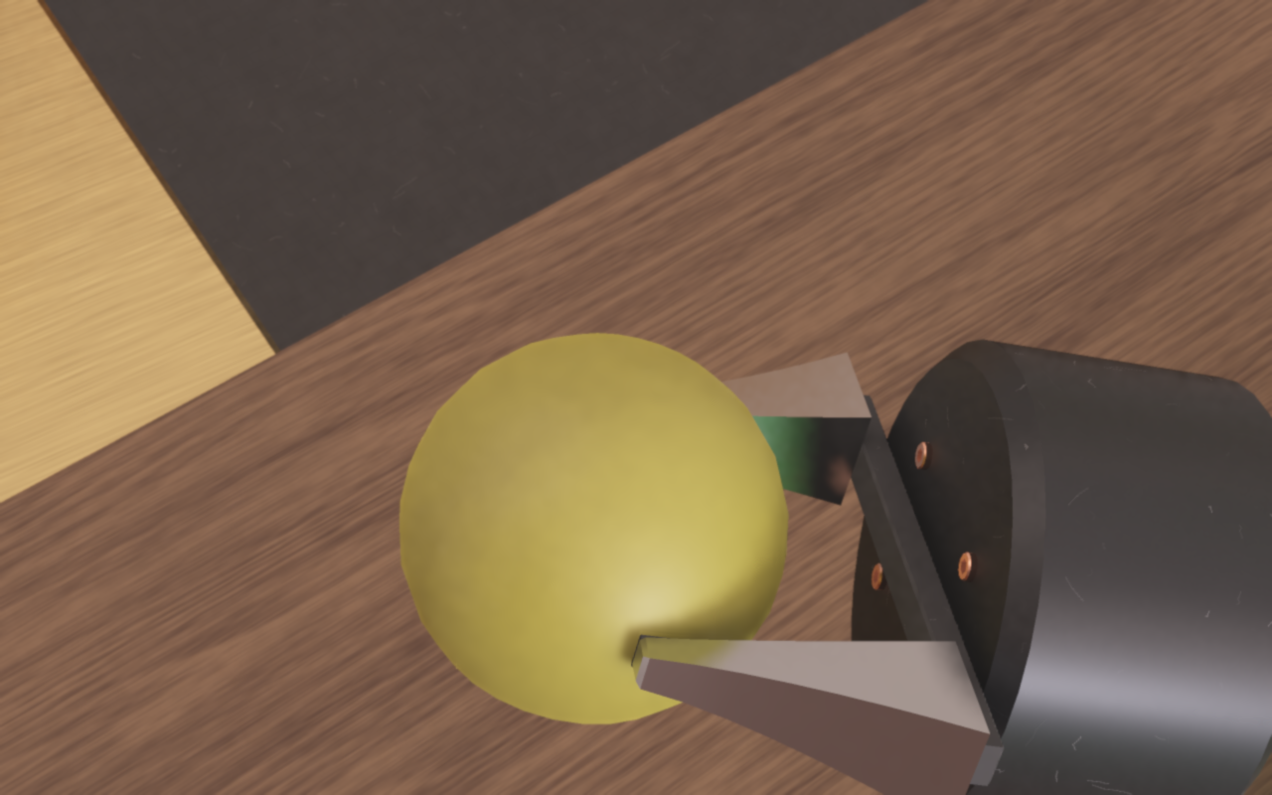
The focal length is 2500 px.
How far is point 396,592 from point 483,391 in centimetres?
29.5

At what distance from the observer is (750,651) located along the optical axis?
400 millimetres

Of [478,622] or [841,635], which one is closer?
[478,622]

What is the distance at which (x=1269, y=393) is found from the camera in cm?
81.3

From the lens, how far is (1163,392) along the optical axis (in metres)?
0.43

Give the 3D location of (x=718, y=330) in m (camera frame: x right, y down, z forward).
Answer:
(0.026, -0.021, 0.772)

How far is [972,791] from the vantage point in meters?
0.42

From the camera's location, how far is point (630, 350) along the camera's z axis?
1.367 ft

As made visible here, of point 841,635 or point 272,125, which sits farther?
point 272,125

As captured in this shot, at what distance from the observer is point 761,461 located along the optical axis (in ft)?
1.36

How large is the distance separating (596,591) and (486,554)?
1.9cm

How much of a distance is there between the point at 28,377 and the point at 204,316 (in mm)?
96

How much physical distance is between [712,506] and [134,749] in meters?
0.30

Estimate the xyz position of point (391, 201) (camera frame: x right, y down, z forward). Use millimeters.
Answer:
(-187, -150, 1908)

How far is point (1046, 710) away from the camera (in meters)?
0.41

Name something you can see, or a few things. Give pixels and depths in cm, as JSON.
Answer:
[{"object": "ball", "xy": [589, 522], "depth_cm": 39.6}]

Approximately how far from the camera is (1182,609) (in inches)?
16.09

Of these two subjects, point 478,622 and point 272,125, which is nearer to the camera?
point 478,622
